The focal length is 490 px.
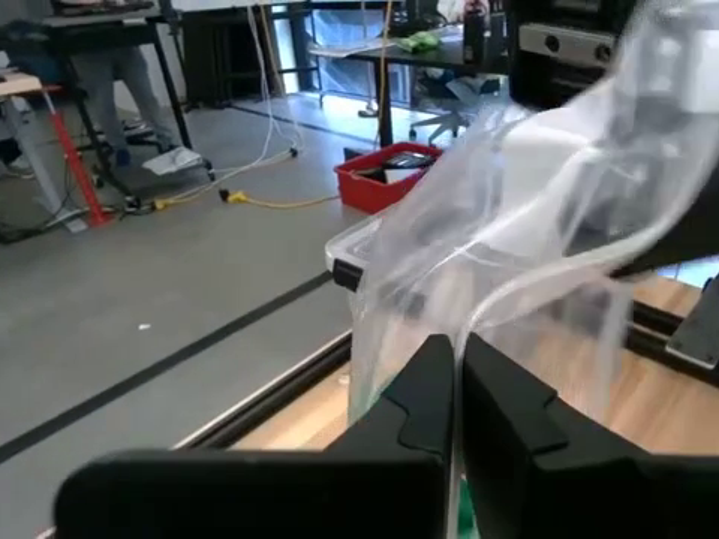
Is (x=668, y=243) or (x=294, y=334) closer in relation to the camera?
(x=668, y=243)

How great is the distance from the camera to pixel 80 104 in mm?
3118

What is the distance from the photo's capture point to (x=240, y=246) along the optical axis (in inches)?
110.88

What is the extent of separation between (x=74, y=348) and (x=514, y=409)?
235.7 cm

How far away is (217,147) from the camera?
430.8 centimetres

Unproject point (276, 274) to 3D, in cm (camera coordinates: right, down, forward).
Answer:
(-41.9, 2.8, 252.4)

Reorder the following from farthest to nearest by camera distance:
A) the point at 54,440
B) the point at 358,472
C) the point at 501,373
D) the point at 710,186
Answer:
1. the point at 54,440
2. the point at 710,186
3. the point at 501,373
4. the point at 358,472

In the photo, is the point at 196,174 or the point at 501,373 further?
the point at 196,174

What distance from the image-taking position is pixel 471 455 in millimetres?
86

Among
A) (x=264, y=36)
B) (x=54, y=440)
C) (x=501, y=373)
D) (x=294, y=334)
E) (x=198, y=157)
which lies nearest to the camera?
(x=501, y=373)

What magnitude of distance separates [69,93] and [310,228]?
1676 mm

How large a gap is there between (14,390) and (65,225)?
1.587 metres

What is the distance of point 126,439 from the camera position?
5.334 feet

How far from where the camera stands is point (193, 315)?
7.380 feet

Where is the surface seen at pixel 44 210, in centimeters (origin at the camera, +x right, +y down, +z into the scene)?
(-205.2, -38.6, 331.5)

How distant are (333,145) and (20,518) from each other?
3483 mm

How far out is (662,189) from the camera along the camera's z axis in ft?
0.439

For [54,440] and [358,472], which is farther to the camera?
[54,440]

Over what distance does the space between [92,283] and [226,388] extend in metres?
1.189

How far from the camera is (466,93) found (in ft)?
11.284

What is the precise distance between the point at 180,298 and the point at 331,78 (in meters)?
3.498

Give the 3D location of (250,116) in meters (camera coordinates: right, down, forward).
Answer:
(-1.111, -1.586, 5.114)

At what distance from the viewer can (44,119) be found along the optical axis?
10.470 ft
